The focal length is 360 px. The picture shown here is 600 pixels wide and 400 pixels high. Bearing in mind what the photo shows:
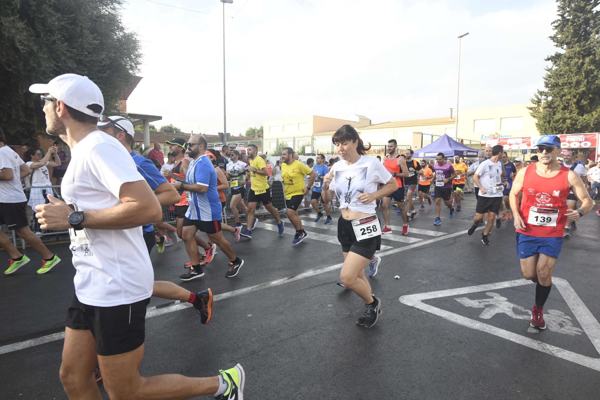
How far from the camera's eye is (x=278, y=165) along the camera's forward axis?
1305 cm

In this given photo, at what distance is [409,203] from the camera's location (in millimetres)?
10734

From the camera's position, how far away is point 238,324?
3764 mm

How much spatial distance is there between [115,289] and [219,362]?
1.62 m

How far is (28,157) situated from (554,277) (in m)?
10.5

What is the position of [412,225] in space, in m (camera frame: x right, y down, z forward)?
(3.03, 0.70, 9.70)

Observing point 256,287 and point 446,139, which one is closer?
point 256,287

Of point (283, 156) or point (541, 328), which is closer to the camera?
point (541, 328)

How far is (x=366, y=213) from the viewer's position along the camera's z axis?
3.87 meters

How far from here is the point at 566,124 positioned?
32188 millimetres

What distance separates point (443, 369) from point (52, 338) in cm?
361

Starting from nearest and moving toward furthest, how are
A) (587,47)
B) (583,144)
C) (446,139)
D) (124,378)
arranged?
1. (124,378)
2. (446,139)
3. (583,144)
4. (587,47)

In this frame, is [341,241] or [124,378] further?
[341,241]

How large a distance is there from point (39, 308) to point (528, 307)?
5.69 meters

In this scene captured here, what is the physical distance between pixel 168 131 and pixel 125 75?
66472mm

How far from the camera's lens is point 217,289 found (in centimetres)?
483

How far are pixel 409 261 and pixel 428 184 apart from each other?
6696 millimetres

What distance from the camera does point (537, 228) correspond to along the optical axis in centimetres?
369

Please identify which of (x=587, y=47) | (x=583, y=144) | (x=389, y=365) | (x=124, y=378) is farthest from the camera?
(x=587, y=47)

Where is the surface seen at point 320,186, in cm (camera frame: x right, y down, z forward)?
(62, -39, 1070)

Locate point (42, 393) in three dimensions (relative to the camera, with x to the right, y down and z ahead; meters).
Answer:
(-1.89, 1.42, 2.63)

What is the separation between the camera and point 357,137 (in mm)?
4027

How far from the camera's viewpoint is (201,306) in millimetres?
3209
